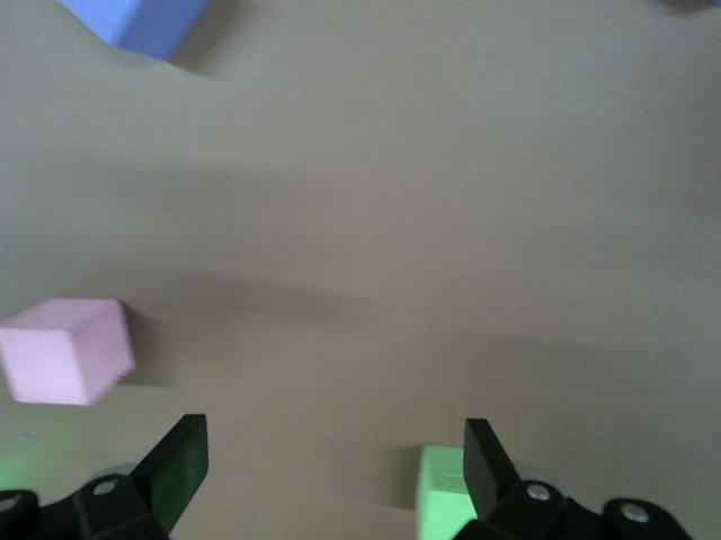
- Sliding the camera sideways to centre the pink block at x=65, y=350, which way should it move, left or right?
= left
- Starting a slow downward pan at the top of the picture, which would a viewer see before the other: the green block at x=446, y=491 or the purple block at x=142, y=20?
= the purple block
- To wedge a folded napkin into the gap between the pink block at x=65, y=350 and the green block at x=446, y=491, which side of the green block at x=446, y=491 should it go against, from the camera's view: left or right?
= left
- Which horizontal direction in the image must a gripper holding the green block at x=446, y=491 go to deliver it to the purple block at x=142, y=20, right or left?
= left
